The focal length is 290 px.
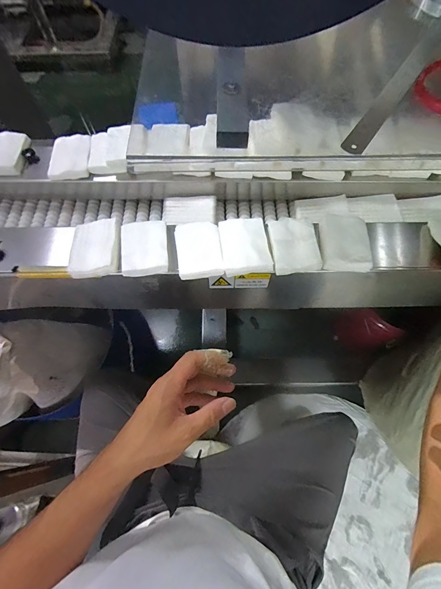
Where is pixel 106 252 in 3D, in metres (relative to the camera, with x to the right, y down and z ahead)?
(-0.179, -0.066, 0.450)

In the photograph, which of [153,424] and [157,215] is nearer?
[153,424]

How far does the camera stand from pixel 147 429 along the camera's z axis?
296 mm

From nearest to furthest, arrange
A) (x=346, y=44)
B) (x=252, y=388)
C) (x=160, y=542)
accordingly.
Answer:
(x=160, y=542)
(x=346, y=44)
(x=252, y=388)

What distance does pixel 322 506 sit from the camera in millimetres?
547

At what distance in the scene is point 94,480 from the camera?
0.943 feet

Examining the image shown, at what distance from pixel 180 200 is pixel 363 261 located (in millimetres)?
357

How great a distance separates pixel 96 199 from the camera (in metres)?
0.601

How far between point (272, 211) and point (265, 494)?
57.0cm

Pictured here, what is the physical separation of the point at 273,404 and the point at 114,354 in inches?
27.61

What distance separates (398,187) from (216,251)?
40.3cm

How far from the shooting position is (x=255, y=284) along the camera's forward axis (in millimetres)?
498

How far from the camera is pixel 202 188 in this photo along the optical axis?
0.594 meters

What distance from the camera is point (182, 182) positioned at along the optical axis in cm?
57.8

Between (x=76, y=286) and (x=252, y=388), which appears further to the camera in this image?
(x=252, y=388)

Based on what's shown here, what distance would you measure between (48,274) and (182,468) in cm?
43.2

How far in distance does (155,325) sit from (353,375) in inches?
35.35

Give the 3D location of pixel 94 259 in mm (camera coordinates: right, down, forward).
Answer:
(-194, -55, 441)

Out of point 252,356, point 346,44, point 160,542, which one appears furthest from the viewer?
point 252,356

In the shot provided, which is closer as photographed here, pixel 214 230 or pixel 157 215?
pixel 214 230

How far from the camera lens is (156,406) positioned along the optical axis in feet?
1.003

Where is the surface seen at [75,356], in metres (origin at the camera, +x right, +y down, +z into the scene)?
(-0.419, 0.180, 0.828)

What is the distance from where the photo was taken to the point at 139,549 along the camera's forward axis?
32.9cm
